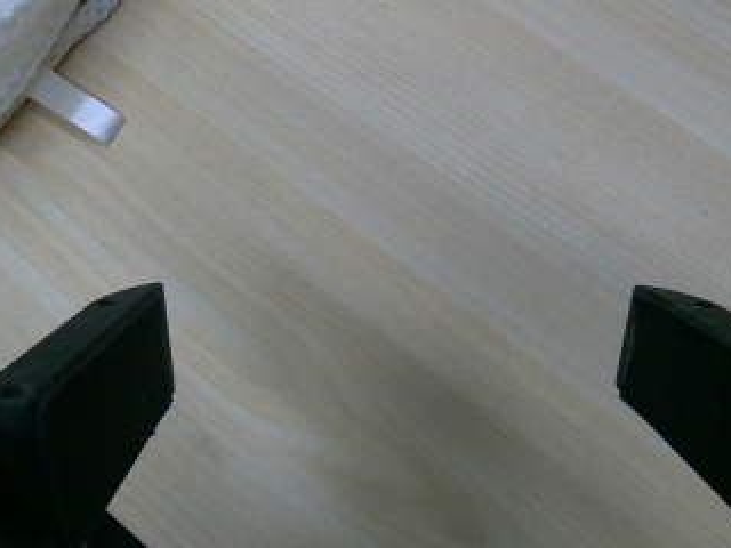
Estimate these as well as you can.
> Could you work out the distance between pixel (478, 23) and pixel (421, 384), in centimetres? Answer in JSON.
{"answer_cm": 11.0}
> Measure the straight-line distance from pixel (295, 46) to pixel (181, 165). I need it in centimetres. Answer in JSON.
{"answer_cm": 5.2}
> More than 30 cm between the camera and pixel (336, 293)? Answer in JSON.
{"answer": false}
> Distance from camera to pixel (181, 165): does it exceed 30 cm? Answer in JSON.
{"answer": false}
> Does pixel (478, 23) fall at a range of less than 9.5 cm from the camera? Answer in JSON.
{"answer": false}
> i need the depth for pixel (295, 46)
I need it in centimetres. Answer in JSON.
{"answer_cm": 15.5}
